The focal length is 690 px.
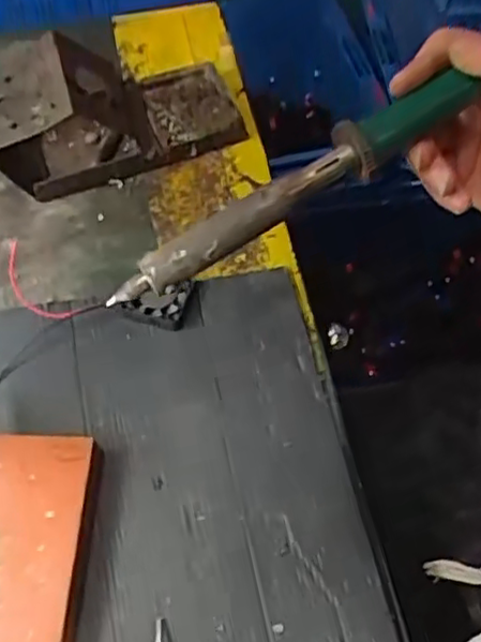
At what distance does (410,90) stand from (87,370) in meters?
0.251

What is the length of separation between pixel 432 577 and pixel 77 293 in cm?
31.2

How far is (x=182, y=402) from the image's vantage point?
43.5cm

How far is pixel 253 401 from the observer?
42.8 centimetres

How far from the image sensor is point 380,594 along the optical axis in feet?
1.204

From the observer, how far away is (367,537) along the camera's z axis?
0.384m

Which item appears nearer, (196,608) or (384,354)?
(196,608)

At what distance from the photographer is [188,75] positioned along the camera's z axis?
0.548 metres

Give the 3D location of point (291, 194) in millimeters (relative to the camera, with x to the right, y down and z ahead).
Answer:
(26, -63, 352)

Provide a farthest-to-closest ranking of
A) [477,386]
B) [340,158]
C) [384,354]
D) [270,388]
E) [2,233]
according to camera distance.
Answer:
1. [384,354]
2. [477,386]
3. [2,233]
4. [270,388]
5. [340,158]

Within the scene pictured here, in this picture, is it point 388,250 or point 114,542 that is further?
point 388,250

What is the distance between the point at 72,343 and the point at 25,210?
0.122m

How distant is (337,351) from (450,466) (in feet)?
2.120

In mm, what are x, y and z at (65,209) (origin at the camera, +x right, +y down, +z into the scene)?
(-124, -78, 516)

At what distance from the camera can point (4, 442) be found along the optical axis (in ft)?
1.308

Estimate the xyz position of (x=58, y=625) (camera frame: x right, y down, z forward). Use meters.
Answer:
(-0.093, 0.155, 0.345)

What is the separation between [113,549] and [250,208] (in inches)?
8.04

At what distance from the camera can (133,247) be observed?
50.5 cm

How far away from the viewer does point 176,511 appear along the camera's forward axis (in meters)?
0.398

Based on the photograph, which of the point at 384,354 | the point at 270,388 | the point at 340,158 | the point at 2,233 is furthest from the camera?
the point at 384,354

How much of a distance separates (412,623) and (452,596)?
0.110ft

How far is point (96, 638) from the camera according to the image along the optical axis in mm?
358

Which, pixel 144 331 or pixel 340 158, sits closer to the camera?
pixel 340 158
